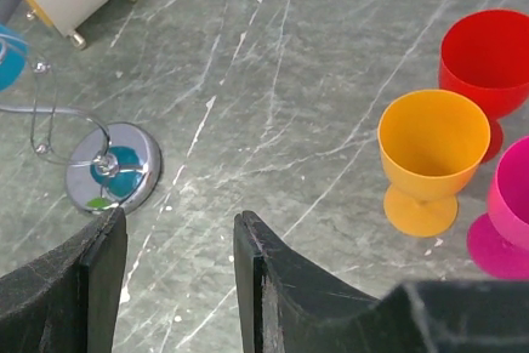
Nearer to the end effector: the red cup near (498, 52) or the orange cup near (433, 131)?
orange cup

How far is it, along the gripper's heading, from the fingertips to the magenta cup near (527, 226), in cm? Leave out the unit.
9.5

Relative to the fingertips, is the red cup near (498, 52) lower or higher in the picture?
higher

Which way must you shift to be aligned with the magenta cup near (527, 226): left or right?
right

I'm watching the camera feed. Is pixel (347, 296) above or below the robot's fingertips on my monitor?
below

